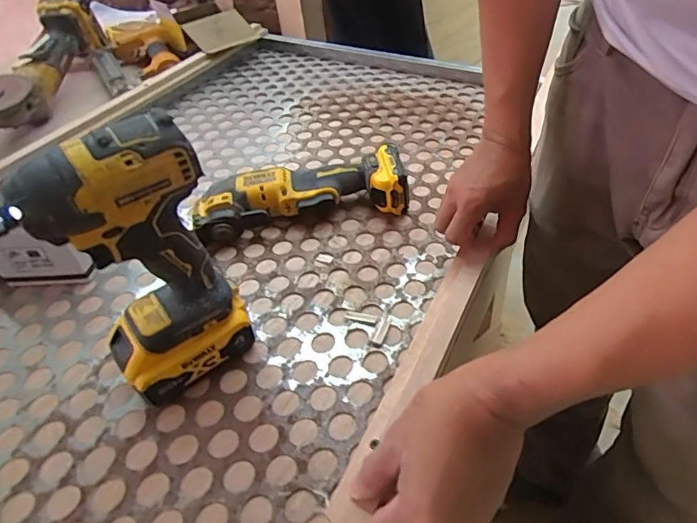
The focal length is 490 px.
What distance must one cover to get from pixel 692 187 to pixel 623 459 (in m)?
0.368

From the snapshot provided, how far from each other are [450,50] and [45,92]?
5.165 ft

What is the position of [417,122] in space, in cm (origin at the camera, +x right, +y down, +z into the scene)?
(12.2, -23.8, 79.9)

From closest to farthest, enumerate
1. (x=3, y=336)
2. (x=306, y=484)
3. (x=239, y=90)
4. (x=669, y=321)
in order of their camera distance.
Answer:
1. (x=669, y=321)
2. (x=306, y=484)
3. (x=3, y=336)
4. (x=239, y=90)

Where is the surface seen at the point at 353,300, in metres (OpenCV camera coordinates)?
(0.010, 0.041, 0.551)

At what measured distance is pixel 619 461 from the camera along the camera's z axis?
586 mm

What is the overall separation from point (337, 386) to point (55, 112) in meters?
0.812

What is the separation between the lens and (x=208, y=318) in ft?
1.559

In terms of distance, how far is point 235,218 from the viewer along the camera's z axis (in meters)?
0.623

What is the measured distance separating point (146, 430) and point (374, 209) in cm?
35.0

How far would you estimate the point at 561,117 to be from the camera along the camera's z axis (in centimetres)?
47.3

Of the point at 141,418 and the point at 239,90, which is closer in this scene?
the point at 141,418

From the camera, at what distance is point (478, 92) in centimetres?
84.4

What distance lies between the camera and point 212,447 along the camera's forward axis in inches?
18.25

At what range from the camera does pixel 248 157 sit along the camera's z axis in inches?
30.87

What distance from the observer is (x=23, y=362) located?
55.6 centimetres

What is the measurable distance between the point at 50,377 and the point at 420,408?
0.393 meters

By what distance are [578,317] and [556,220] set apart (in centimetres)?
27.6

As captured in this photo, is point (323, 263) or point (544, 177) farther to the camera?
point (323, 263)

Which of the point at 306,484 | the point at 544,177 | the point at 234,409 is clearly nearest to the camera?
the point at 306,484

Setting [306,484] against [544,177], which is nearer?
[306,484]

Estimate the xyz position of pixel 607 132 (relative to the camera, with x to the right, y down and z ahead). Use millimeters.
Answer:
(249, -123, 423)

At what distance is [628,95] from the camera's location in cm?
39.0
